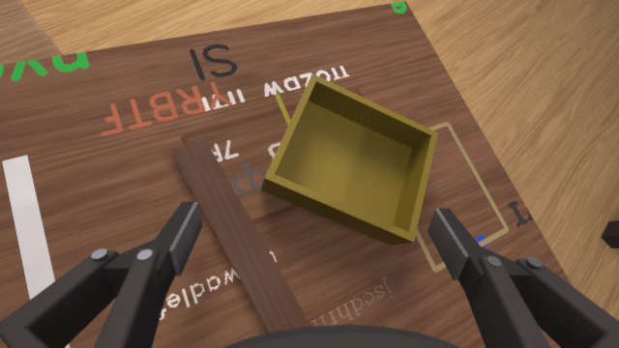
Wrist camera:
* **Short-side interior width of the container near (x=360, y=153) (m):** 0.061
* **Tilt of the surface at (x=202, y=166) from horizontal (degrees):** 0
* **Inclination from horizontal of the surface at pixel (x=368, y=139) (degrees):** 0
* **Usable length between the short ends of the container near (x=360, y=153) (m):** 0.074
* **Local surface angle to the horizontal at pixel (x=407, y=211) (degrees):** 90
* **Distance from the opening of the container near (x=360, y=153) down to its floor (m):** 0.020
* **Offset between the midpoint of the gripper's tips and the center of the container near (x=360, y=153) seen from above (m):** 0.044
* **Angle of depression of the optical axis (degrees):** 68
